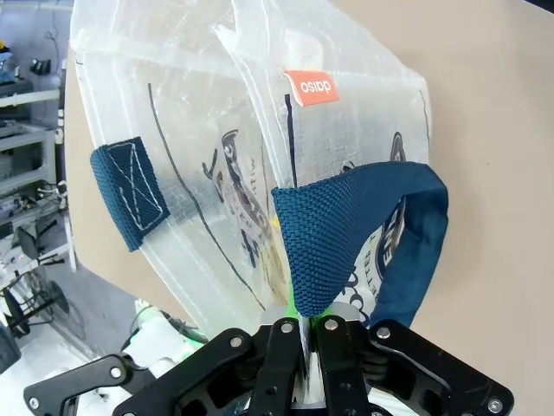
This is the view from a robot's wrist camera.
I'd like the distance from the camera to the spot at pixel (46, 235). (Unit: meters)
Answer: Roughly 2.027 m from the viewpoint.
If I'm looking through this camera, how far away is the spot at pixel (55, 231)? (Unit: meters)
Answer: Somewhere near 1.973 m.
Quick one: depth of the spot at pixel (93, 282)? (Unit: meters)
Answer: The spot at pixel (93, 282) sits about 1.967 m away.
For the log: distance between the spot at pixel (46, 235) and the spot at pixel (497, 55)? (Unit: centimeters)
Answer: Around 278.2 cm.
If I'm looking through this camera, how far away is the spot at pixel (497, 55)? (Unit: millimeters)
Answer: Looks like 259 mm.
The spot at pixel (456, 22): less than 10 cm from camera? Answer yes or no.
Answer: No
